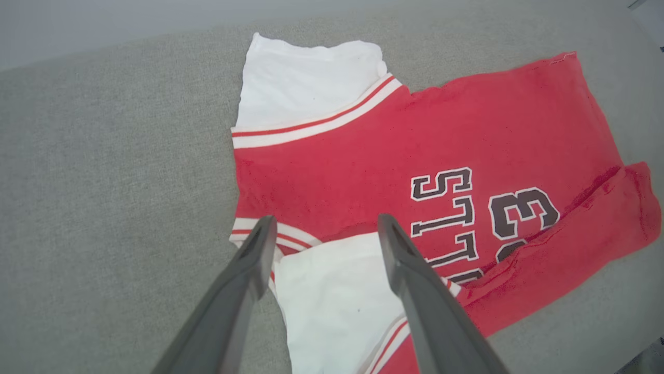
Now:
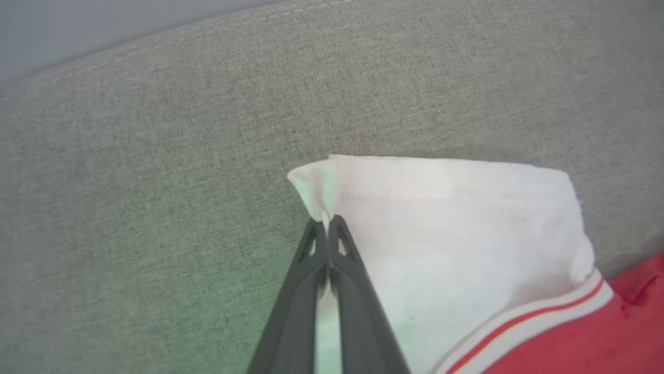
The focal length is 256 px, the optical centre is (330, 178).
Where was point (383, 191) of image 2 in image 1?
[303, 58]
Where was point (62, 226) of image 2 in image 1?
[157, 77]
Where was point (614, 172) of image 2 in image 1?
[421, 56]
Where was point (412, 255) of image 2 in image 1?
[318, 78]
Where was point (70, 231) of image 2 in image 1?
[161, 79]
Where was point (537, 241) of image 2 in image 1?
[377, 72]
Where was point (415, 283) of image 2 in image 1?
[322, 89]
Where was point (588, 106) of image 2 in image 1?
[401, 33]
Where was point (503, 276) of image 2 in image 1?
[362, 84]
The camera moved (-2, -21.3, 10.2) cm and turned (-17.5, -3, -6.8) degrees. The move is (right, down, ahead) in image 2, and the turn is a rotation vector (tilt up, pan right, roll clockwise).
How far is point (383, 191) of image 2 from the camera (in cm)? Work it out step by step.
In image 1: (303, 58)
Lens distortion: small
Without the rotation = (303, 58) rotated by (17.5, 3, 6.8) degrees = (335, -59)
Disparity in y = -59 − 191 = -250 px
Pixels from centre = -59 − 178 = -237 px
Depth = (focal length × move down − pixels from centre × move ahead) / disparity = (256 × (-21.3) − (-237) × 10.2) / (-250) = (-5452.8 − (-2417.4)) / (-250) = -3035.4 / (-250) = 12.1 cm
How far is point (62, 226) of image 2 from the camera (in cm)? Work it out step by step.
In image 1: (157, 77)
Lens distortion: too large to triangulate
Depth by eye ≈ 11.1 cm
